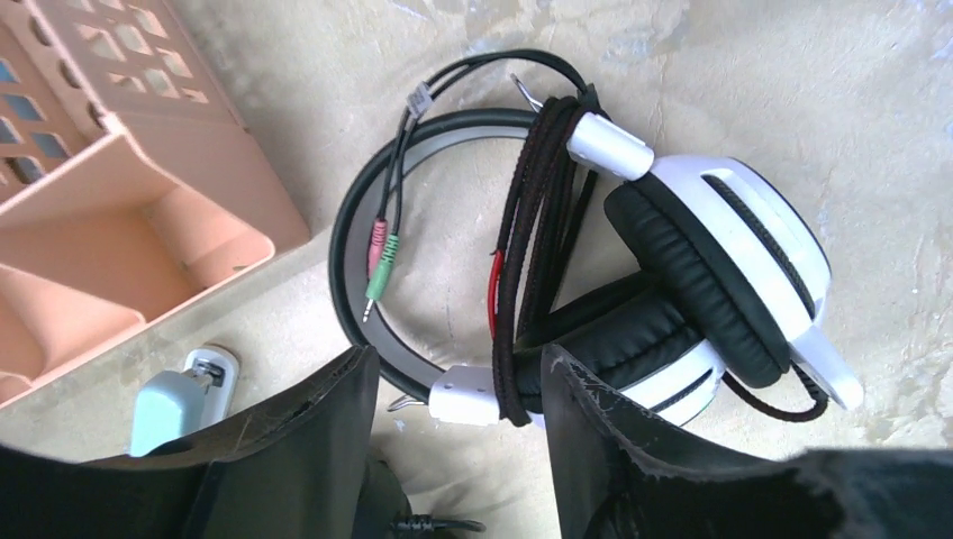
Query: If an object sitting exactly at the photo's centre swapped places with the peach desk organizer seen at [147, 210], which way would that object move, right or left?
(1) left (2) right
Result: 1
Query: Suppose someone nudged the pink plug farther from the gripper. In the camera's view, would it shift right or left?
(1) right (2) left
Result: 2
